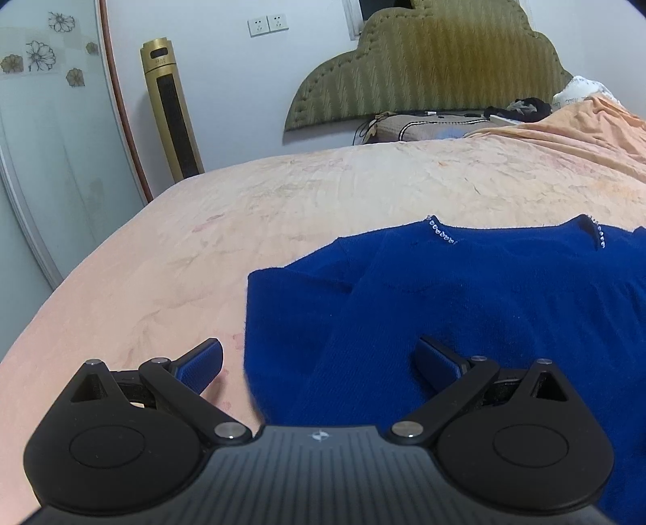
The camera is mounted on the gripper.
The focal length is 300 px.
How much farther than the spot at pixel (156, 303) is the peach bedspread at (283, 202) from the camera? 13.9 centimeters
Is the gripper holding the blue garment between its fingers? No, the gripper's fingers are apart with nothing held between them.
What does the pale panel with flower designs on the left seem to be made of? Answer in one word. Glass
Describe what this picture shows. A black gripper is held over a bed with a pale peach cover and a blue garment lying on it, with a curved headboard and a gold tower-shaped appliance behind.
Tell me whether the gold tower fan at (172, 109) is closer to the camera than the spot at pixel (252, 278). no
